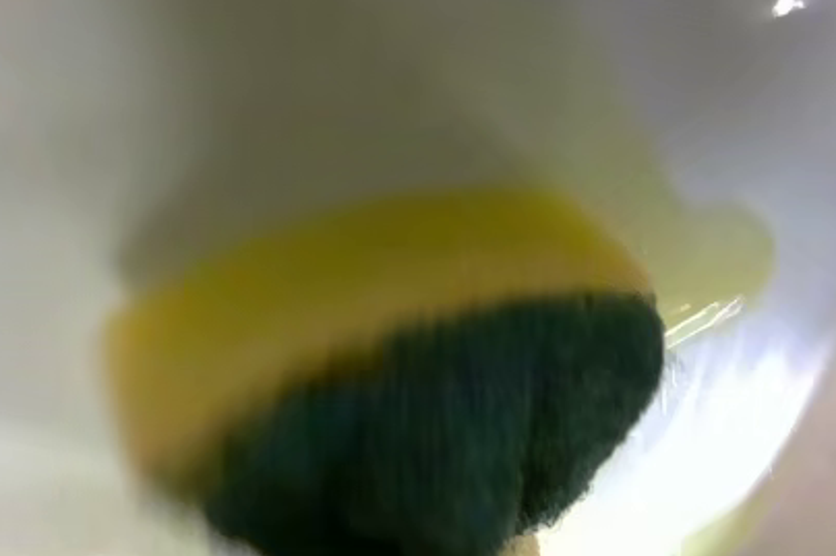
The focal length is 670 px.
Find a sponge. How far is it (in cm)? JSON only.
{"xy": [387, 377], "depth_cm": 8.0}
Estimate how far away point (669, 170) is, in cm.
8.8
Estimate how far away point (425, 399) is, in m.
0.082
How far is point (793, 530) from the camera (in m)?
0.134
